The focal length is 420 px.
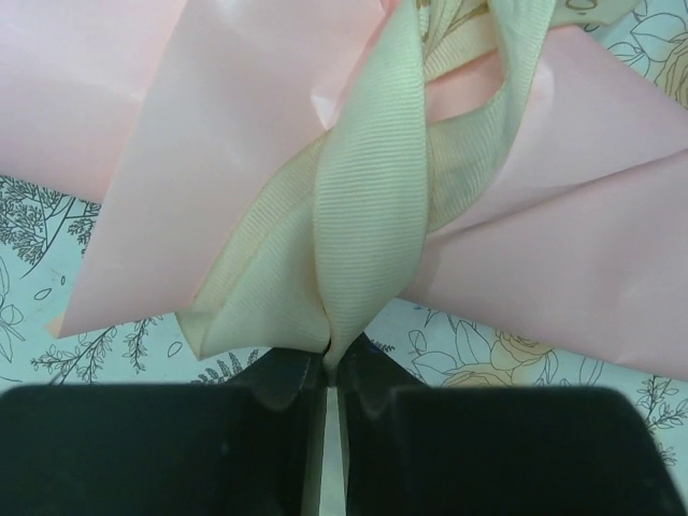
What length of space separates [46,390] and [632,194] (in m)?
0.134

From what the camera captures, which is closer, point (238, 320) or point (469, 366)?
point (238, 320)

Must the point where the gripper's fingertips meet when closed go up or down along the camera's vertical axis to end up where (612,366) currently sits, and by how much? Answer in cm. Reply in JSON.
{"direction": "down", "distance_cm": 2.4}

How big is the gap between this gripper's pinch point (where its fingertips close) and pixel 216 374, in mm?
63

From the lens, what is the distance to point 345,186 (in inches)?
3.44

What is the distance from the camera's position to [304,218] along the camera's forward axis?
0.294 ft

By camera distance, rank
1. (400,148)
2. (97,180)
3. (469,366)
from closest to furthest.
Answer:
(400,148) → (97,180) → (469,366)

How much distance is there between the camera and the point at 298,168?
93 mm

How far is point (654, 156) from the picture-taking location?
108mm

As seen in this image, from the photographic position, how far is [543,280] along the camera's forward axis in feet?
0.391

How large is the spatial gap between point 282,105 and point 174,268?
0.143 feet

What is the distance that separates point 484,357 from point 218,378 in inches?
4.32

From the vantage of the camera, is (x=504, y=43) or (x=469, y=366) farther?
(x=469, y=366)

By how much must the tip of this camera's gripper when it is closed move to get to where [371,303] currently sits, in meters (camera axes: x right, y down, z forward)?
(0.009, -0.009, -0.055)

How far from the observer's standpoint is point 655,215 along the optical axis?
0.117 metres

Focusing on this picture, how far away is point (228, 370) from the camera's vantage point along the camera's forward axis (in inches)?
6.92

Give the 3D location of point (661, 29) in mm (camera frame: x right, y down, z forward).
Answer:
(112, -80, 143)

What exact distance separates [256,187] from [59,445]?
0.069 m

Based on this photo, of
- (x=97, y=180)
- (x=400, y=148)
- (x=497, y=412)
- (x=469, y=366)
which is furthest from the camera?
(x=469, y=366)

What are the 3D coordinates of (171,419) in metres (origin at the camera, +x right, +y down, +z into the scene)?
(-0.013, 0.012, 0.032)

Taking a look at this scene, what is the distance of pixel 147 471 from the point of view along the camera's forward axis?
30 mm

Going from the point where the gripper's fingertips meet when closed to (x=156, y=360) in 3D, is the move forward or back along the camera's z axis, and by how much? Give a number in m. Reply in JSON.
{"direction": "forward", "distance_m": 0.027}

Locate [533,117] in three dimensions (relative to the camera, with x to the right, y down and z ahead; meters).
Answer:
(0.048, -0.035, 0.100)

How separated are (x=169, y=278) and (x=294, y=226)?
0.032 metres

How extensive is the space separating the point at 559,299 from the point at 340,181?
0.078 meters

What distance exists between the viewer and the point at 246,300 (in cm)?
9.1

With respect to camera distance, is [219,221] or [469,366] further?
[469,366]
